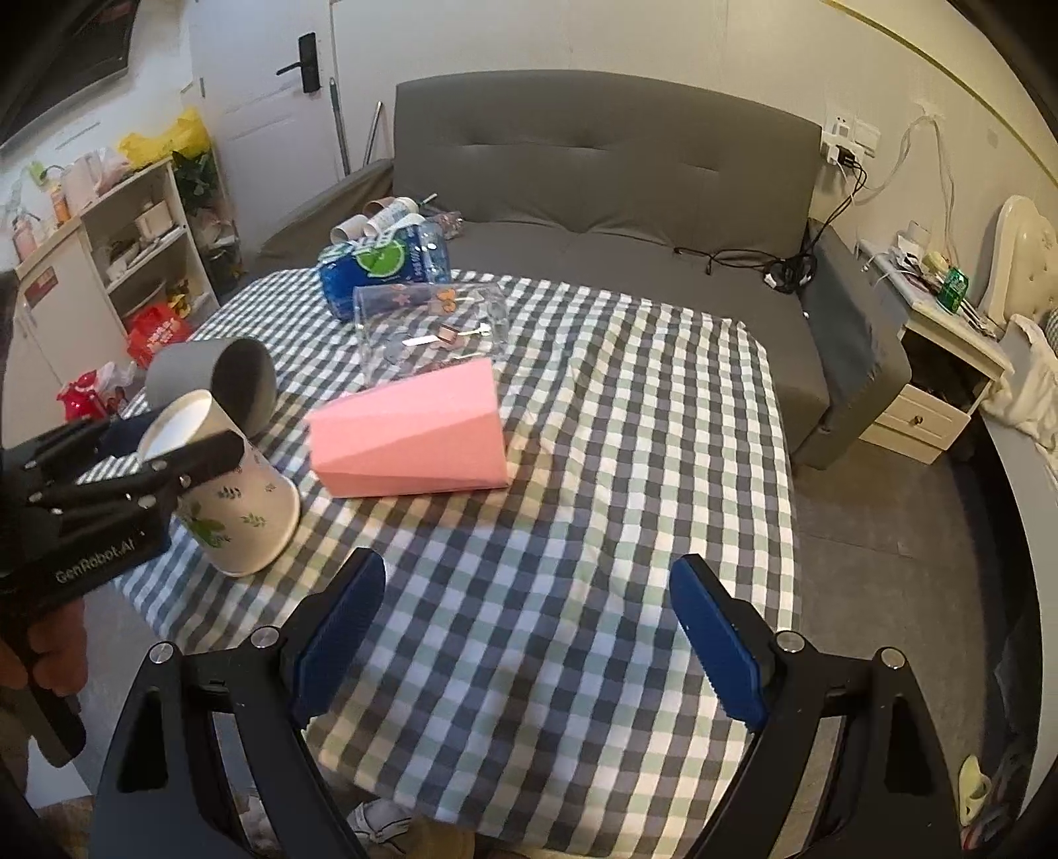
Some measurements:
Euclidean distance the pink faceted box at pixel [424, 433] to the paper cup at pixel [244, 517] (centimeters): 10
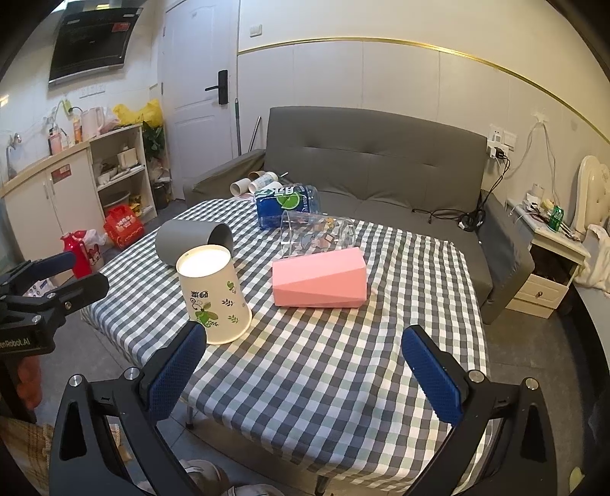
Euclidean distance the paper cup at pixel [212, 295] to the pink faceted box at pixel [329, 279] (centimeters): 11
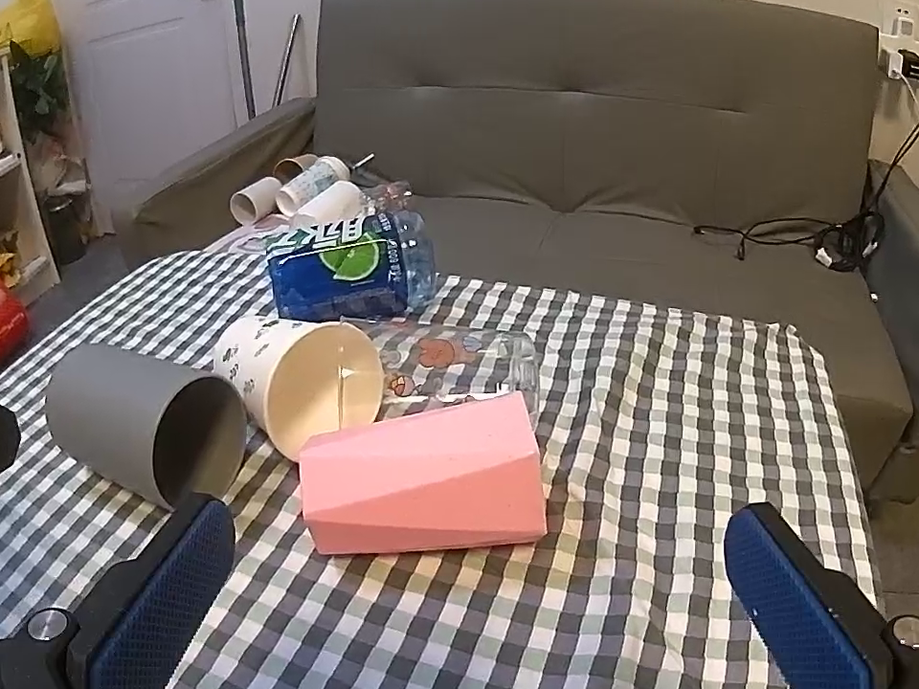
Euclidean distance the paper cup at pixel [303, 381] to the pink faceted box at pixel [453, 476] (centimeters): 9
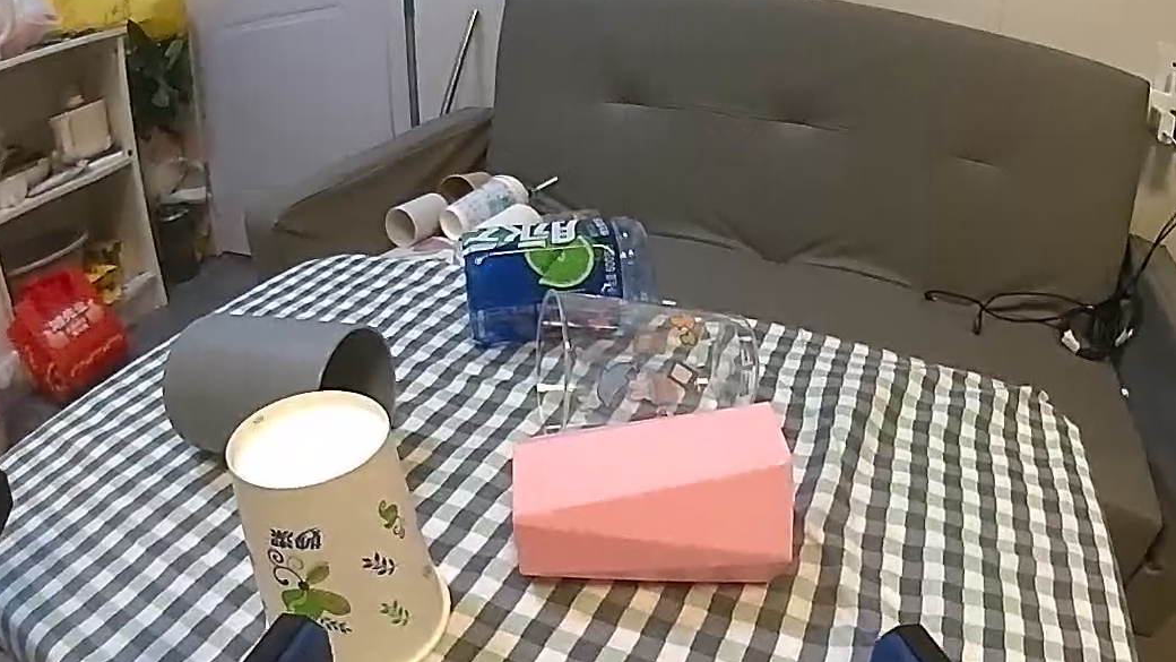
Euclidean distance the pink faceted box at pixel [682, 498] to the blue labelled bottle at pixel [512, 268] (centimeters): 20
